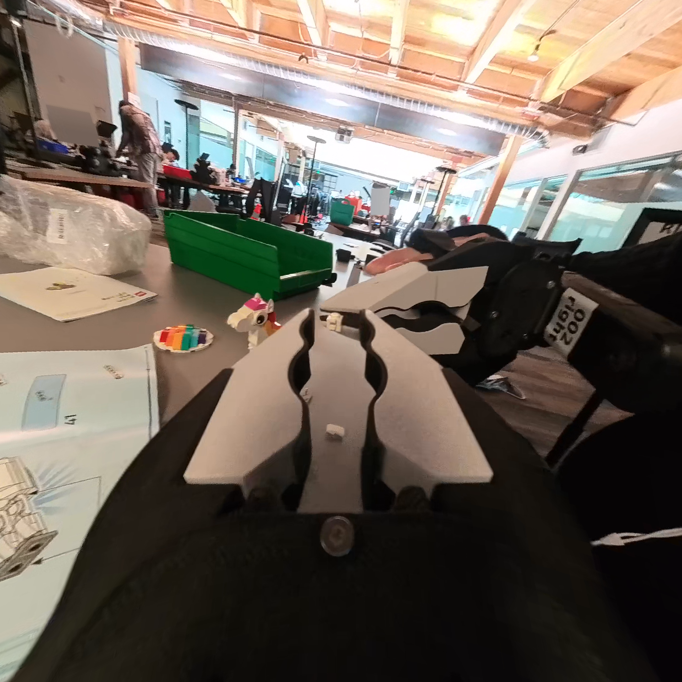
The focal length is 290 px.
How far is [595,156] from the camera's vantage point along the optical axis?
4588 mm

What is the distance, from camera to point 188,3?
178.18 inches

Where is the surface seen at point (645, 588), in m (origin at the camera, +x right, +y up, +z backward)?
(0.175, -0.142, -0.164)

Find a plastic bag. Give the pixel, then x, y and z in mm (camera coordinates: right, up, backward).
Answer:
(66, 228), at (-404, 165, -421)

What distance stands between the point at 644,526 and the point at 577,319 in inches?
5.33

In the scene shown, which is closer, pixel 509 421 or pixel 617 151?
pixel 509 421

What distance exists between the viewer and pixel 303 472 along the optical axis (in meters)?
0.219

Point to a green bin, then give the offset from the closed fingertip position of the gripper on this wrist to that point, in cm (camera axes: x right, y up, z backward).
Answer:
[251, 254], offset (-15.5, 13.4, -34.2)

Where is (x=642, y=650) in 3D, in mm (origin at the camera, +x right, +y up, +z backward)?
(164, -168, -155)

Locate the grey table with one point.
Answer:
[206,325]

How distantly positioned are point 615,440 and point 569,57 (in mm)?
6057

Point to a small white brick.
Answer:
(335,432)

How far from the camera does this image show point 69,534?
5.77 inches

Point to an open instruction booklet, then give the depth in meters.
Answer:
[73, 405], 0.214 meters

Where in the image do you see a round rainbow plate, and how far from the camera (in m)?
(183, 336), 0.337 m

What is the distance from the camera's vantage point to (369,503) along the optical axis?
0.214 metres

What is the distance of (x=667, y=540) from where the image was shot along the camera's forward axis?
6.50 inches

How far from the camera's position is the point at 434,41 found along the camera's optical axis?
13.688 feet

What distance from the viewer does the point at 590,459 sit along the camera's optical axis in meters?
0.238

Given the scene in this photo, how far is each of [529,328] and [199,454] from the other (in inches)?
8.64

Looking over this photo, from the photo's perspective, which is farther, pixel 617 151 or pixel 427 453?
pixel 617 151

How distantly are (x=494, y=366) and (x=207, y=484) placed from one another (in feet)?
0.786

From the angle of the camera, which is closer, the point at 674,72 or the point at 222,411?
the point at 222,411
